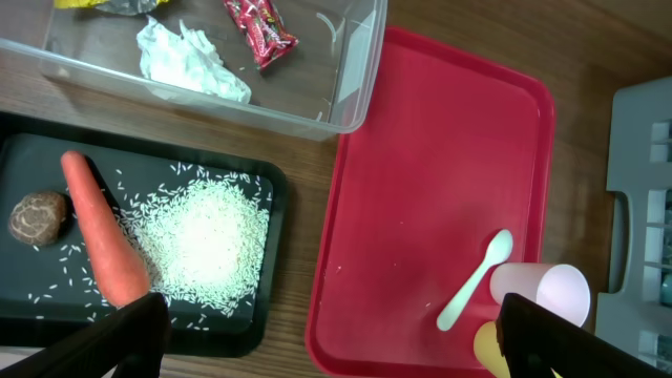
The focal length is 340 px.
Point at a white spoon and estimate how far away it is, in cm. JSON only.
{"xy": [500, 246], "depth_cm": 43.7}
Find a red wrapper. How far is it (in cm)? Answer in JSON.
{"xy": [255, 16], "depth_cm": 35.0}
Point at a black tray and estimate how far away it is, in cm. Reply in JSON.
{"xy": [36, 140], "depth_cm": 31.2}
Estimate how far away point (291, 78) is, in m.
0.386
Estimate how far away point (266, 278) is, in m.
0.354
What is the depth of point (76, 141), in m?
0.320
